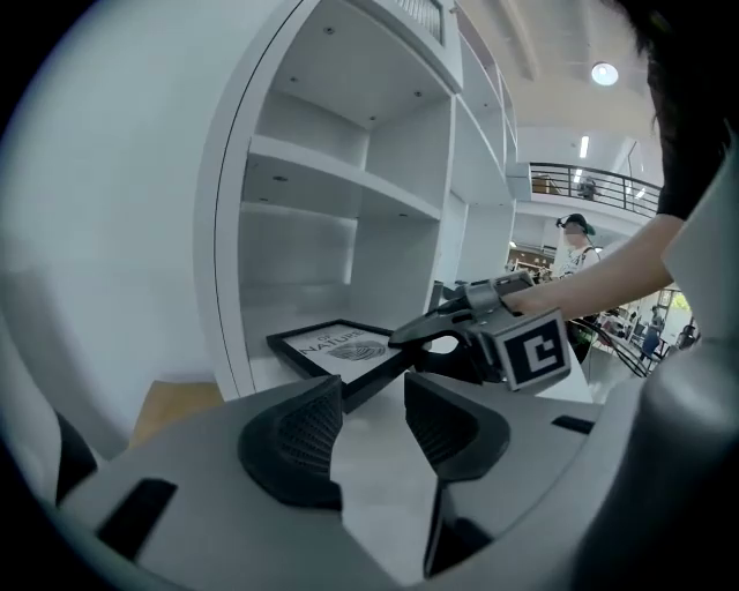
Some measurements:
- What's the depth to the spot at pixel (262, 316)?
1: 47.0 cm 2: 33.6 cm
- 2
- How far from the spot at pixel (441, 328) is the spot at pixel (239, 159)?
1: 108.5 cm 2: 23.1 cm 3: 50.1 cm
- 2
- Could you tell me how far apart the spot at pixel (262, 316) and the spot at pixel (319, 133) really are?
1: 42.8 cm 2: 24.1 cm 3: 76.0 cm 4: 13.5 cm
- 1
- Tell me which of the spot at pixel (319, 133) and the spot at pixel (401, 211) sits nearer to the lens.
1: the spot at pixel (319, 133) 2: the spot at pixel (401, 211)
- 2
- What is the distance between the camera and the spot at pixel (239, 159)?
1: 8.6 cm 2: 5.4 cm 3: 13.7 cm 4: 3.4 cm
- 1
